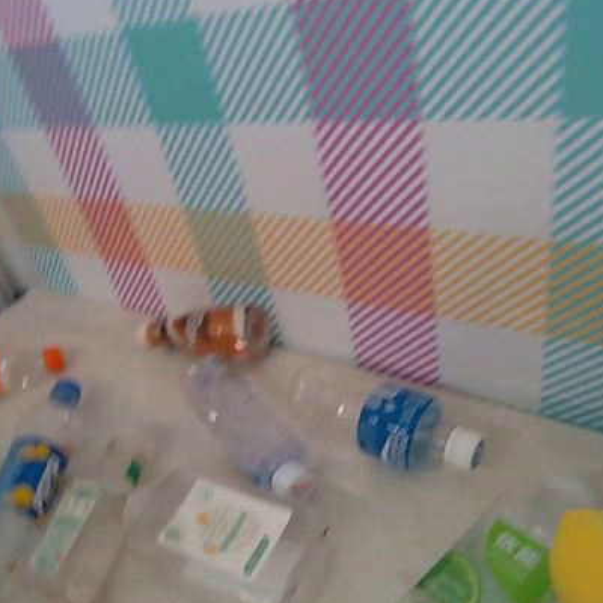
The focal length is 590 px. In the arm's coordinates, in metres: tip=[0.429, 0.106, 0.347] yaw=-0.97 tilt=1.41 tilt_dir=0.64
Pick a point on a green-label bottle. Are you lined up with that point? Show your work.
Green-label bottle: pixel (480, 591)
Spot straight below the gripper: below the picture
Offset right in the picture ~ 0.077 m
Offset up in the picture ~ 0.135 m
Picture right, in the arm's axes = (cos(yaw), sin(yaw)) = (cos(-0.97), sin(-0.97)) = (0.565, -0.825)
Picture up, in the arm's axes = (-sin(yaw), cos(yaw)) = (0.825, 0.565)
Move = offset right * picture right + offset up * picture up = 0.077 * (0.565, -0.825) + 0.135 * (0.825, 0.565) = (0.155, 0.013) m
Goal = tip + move = (0.429, 0.106) + (0.155, 0.013) = (0.584, 0.119) m
Length of the move = sqrt(0.155**2 + 0.013**2) = 0.156 m
Lined up (within 0.02 m)? 0.156 >= 0.02, so no
